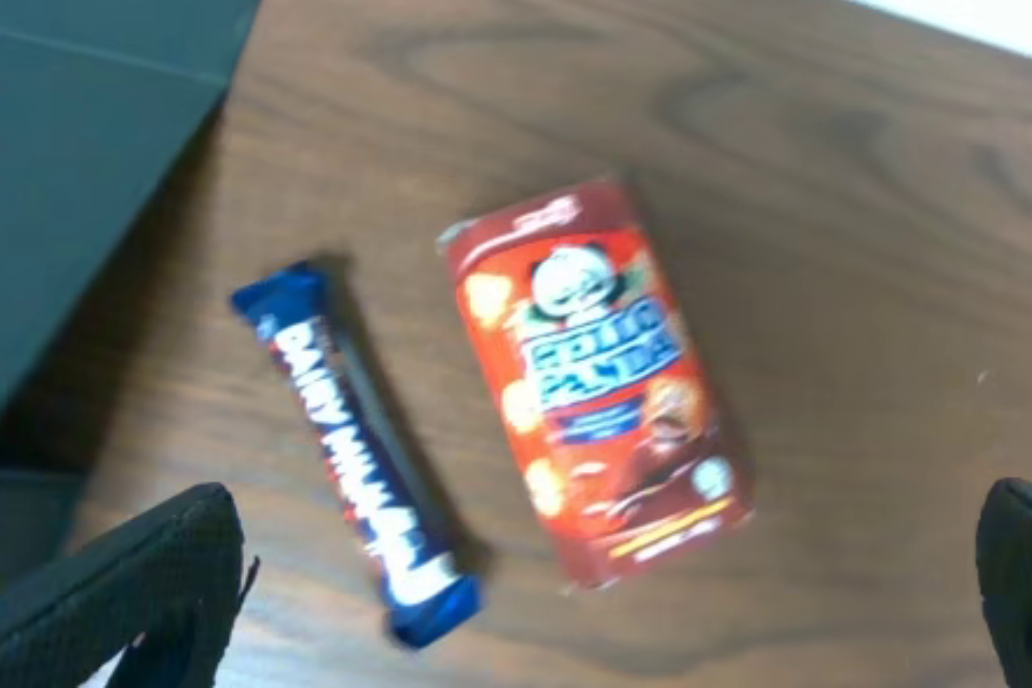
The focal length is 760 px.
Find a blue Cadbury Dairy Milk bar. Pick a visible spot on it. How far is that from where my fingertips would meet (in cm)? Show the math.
Where the fingertips would meet: pixel (597, 542), depth ~ 9.5 cm
Blue Cadbury Dairy Milk bar: pixel (431, 595), depth ~ 26.6 cm
Ahead = object depth - fingertip depth = 26.6 - 9.5 = 17.1 cm
Right of the fingertips ~ -5.9 cm
Down from the fingertips ~ 8.2 cm
Straight-line distance = sqrt(ahead**2 + right**2 + down**2) = sqrt(17.1**2 + (-5.9)**2 + 8.2**2) = 19.9 cm
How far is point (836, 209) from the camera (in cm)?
36.5
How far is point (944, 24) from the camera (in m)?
0.410
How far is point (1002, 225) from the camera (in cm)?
37.9
